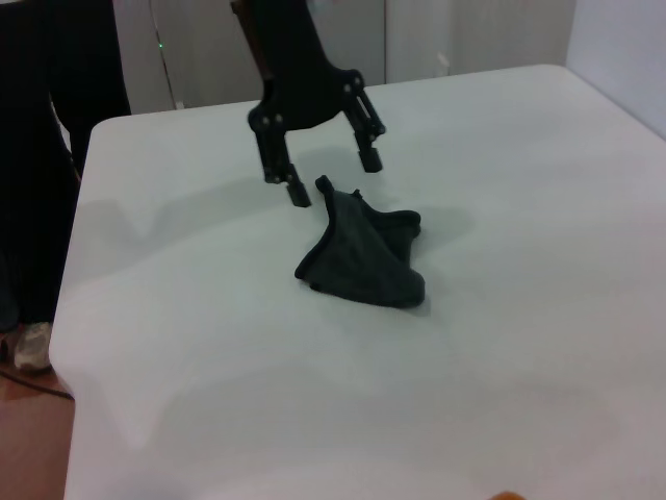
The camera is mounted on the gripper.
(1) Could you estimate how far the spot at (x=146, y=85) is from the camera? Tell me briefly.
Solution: Approximately 1.870 meters.
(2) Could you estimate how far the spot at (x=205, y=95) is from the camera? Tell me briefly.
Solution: Approximately 1.911 meters.
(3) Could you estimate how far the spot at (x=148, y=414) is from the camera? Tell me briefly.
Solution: Approximately 0.398 meters.
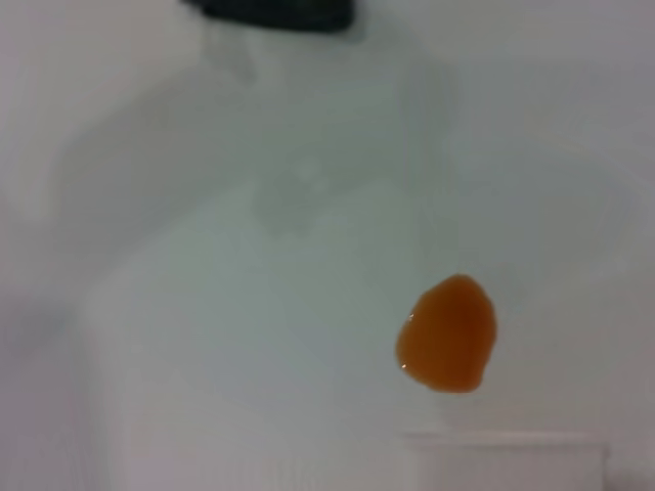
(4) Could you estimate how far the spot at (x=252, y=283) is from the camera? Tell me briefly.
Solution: Approximately 0.300 meters.
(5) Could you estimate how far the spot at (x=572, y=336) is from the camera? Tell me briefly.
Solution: Approximately 0.279 meters.
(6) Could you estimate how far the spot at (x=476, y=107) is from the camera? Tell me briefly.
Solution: Approximately 0.329 meters.
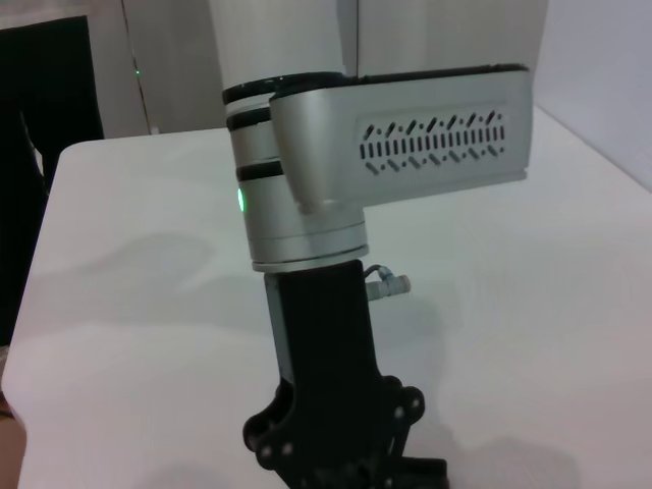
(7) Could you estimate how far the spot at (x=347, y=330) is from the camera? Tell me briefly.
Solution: Approximately 0.263 meters.
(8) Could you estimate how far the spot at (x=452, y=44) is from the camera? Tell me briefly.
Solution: Approximately 1.329 meters.
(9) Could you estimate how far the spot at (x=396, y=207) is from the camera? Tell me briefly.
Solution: Approximately 0.604 meters.
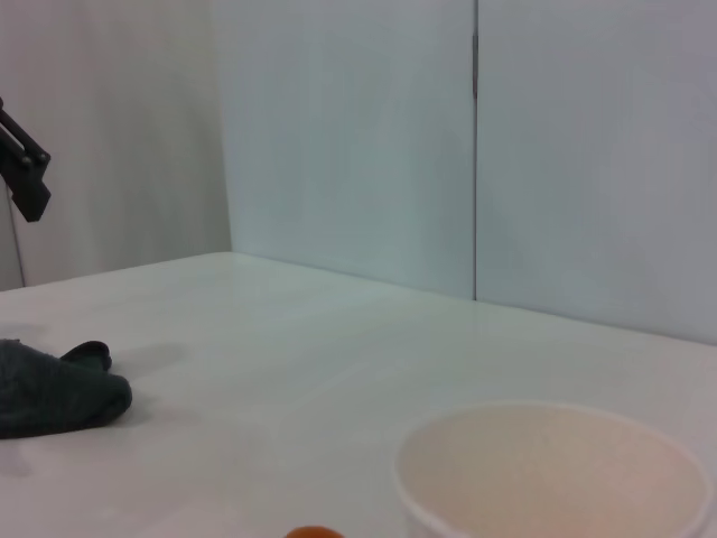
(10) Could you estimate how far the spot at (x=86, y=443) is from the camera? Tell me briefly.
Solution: Approximately 0.364 meters.
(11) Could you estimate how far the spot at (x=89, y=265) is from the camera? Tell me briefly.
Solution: Approximately 1.517 meters.
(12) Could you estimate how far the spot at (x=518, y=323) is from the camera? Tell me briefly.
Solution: Approximately 0.538 meters.
